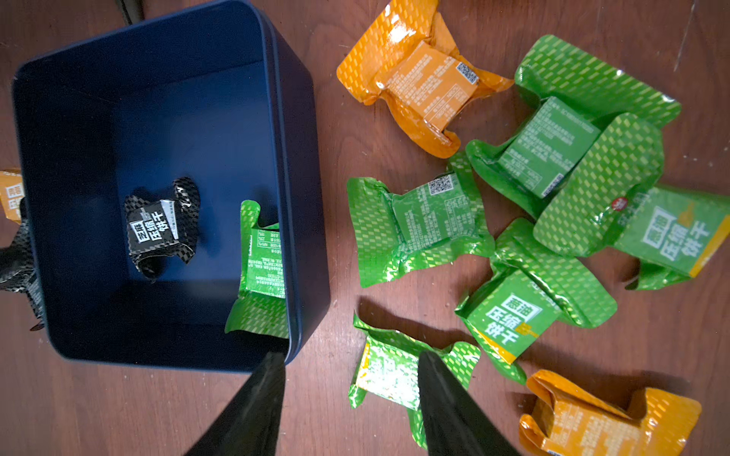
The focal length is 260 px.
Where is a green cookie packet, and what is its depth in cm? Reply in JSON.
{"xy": [541, 288], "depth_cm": 14.3}
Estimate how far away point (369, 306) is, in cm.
17.9
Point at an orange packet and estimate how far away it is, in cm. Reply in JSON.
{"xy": [404, 65], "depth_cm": 14.8}
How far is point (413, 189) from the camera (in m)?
0.152
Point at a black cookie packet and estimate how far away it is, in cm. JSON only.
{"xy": [161, 222], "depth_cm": 19.1}
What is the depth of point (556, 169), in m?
0.133
